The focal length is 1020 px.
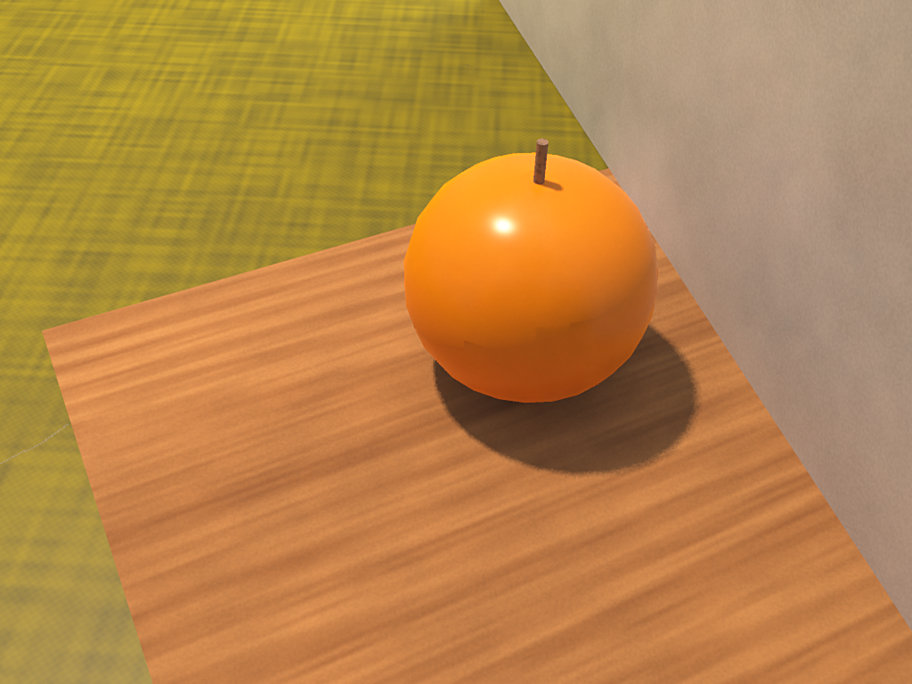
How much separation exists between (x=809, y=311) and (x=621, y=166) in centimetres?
10.7

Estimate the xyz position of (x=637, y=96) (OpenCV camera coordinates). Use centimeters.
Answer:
(5.3, -7.2, 29.7)

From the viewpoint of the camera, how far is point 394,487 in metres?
0.23

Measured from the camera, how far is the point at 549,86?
365 mm

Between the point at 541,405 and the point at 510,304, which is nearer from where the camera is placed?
the point at 510,304

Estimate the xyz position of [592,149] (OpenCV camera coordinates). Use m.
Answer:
(0.045, -0.064, 0.336)

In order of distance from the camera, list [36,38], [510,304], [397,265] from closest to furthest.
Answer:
[510,304]
[397,265]
[36,38]

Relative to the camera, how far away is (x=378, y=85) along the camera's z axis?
0.36m

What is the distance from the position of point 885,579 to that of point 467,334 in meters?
0.10

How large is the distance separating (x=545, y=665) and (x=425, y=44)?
25.8cm

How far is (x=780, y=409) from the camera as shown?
0.805 feet

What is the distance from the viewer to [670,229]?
0.29 m

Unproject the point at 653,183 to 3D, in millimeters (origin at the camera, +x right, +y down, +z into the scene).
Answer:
(57, -46, 296)

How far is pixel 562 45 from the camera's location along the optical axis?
35.0cm

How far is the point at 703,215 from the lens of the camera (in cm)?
26.8

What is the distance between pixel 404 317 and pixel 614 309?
0.07 metres

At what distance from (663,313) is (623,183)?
0.06 m

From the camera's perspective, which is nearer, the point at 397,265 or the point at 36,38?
the point at 397,265

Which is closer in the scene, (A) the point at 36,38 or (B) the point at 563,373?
(B) the point at 563,373

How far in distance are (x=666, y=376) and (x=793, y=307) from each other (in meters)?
0.04

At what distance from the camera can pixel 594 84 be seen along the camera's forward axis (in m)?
0.33

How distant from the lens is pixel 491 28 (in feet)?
1.30

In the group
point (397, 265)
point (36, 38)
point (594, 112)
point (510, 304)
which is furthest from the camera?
point (36, 38)
